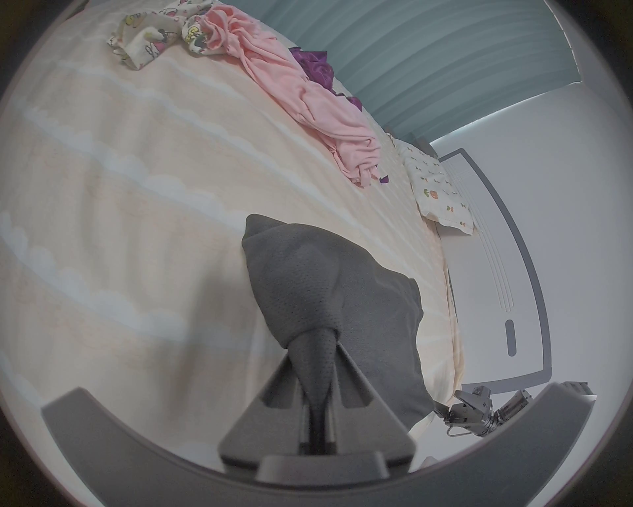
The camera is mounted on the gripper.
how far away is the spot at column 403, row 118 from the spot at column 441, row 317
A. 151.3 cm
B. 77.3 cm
A.
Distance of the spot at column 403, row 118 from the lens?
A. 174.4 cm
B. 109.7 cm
B.
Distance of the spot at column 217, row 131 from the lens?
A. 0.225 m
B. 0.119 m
B.
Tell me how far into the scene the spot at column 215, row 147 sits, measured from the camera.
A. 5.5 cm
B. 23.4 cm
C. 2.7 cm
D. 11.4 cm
D.
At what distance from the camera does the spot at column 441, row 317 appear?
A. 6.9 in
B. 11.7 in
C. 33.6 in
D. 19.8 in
D.
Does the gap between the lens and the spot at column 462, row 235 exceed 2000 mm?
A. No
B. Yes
A.
